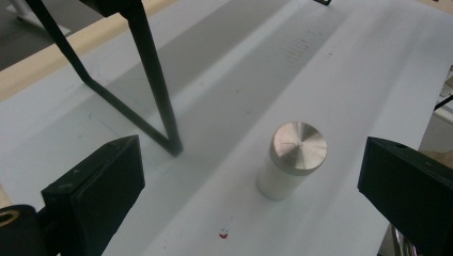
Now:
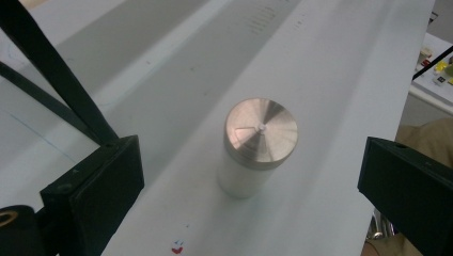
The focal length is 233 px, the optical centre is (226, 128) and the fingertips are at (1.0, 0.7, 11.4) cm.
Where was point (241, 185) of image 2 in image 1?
[277, 186]
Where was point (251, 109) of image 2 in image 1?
[293, 130]
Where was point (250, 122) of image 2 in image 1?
[292, 139]
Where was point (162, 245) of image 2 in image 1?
[212, 231]
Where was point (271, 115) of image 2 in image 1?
[308, 136]
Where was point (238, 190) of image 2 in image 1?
[274, 191]
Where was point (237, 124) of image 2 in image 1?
[282, 140]
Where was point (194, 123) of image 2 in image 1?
[239, 135]
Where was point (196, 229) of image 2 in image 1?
[238, 221]
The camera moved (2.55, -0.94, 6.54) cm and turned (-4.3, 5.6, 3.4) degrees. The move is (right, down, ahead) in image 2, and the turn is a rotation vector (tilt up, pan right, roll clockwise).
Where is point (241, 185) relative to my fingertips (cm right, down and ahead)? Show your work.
Match in image 1: (277, 186)
Lens distortion: small
Corrected for the turn = (277, 186) rotated by (4.3, -5.6, -3.4) degrees = (256, 165)
Parallax in y = 165 - 185 = -20 px
Pixels from centre = 165 - 128 = 37 px
Depth = (focal length · move down - pixels from centre · move ahead) / parallax = (233 · (-0.94) - 37 · 6.54) / (-20) = (-219.02 - 241.98) / (-20) = -461 / (-20) = 23.1 cm
Right of the camera = (x - centre x) · depth / focal length = (241 - 226) · 23.1 / 233 = 1.5 cm
Down from the camera = (y - centre y) · depth / focal length = (185 - 128) · 23.1 / 233 = 5.7 cm
From the fingertips = (right, down, depth) - fingertips = (1.5, 5.7, 23.1) - (1.0, 0.7, 11.4) = (0.5, 5.0, 11.7) cm
Between the fingers? no
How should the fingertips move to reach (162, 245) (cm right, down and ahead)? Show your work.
Match in image 1: (212, 231)
Lens distortion: small
Corrected for the turn = (212, 231) rotated by (4.3, -5.6, -3.4) degrees = (195, 213)
Parallax in x = 195 - 162 = 33 px
Pixels from centre = 195 - 226 = -31 px
Depth = (focal length · move right - pixels from centre · move ahead) / parallax = (233 · 2.55 - (-31) · 6.54) / 33 = (594.15 - (-202.74)) / 33 = 796.89 / 33 = 24.1 cm
Right of the camera ≈ -6.7 cm
Down from the camera ≈ 12.3 cm
From the fingertips = (right, down, depth) - fingertips = (-6.7, 12.3, 24.1) - (1.0, 0.7, 11.4) = (-7.7, 11.6, 12.7) cm
Between the fingers? no
